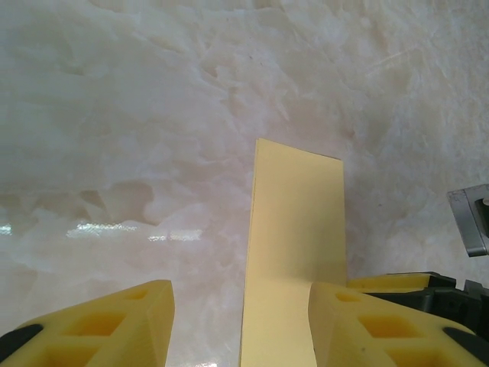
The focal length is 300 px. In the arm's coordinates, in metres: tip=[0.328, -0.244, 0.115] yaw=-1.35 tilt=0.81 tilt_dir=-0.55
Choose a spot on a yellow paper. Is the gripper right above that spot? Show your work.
Yellow paper: at (296, 246)
Going straight down, the gripper lands at: (139, 257)
Gap right in the image ≈ 0.123 m
Gap up in the image ≈ 0.000 m
Image right, in the arm's axes = (cos(yaw), sin(yaw)) = (cos(-1.35), sin(-1.35)) = (0.219, -0.976)
Image up, in the arm's axes = (-sin(yaw), cos(yaw)) = (0.976, 0.219)
Move = gap right × image right + gap up × image up = 0.123 × (0.219, -0.976) + 0.000 × (0.976, 0.219) = (0.027, -0.120) m
Target = tip + move = (0.328, -0.244) + (0.027, -0.120) = (0.355, -0.364) m
Distance to move = √(0.027² + (-0.120)²) = 0.123 m
Lined up (within 0.02 m)? 0.123 ≥ 0.02, so no
